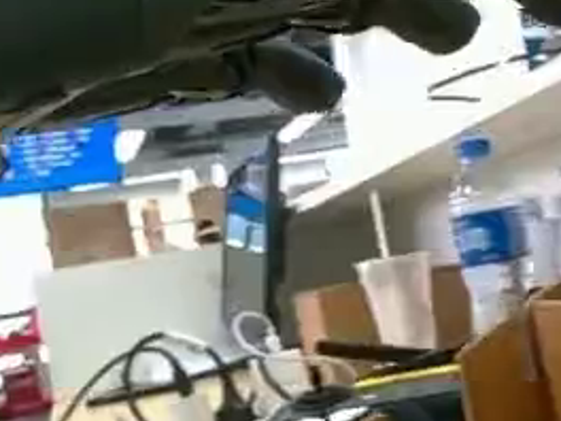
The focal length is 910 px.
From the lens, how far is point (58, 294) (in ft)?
5.654

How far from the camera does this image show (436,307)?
102.4 cm

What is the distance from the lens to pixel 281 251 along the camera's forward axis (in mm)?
1332

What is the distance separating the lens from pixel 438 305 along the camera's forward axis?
1.025 metres
